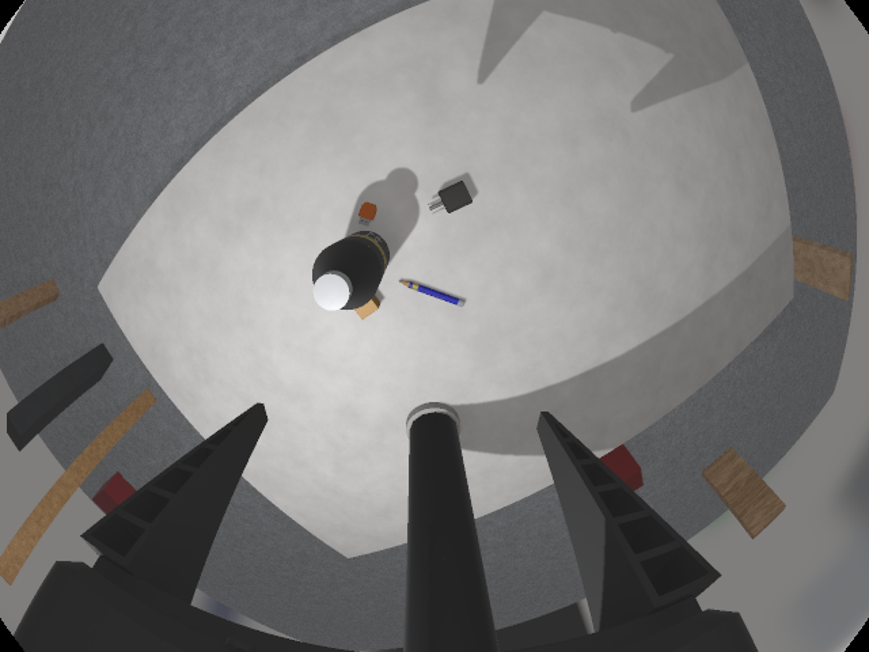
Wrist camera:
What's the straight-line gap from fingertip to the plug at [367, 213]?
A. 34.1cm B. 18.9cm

A

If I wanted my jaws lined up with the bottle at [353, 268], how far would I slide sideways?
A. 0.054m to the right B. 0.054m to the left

B

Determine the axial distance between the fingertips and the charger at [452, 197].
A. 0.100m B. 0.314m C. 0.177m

B

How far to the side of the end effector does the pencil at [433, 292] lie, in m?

0.017m to the right

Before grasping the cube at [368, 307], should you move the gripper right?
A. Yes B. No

B

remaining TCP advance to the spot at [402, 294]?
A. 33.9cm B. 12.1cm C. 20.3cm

A

